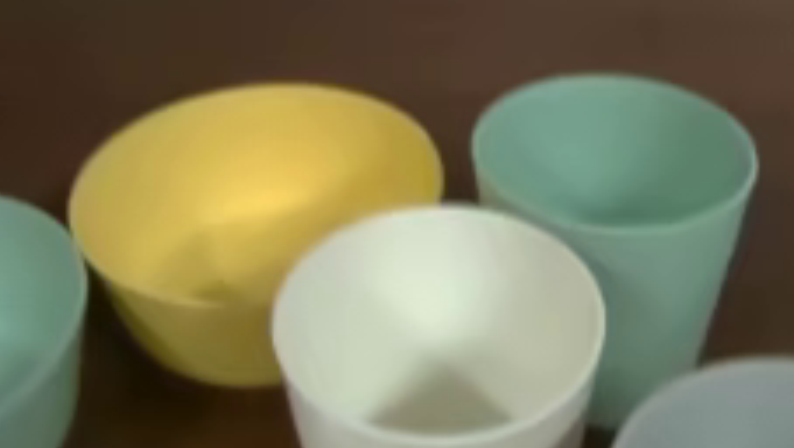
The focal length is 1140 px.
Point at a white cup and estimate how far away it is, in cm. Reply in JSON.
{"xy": [435, 327], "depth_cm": 30.7}
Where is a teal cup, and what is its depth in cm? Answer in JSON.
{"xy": [613, 159], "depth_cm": 35.7}
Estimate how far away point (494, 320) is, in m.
0.303
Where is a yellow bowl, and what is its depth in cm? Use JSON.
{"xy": [250, 169], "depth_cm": 42.4}
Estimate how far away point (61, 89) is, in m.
0.516
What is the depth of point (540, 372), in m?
0.299
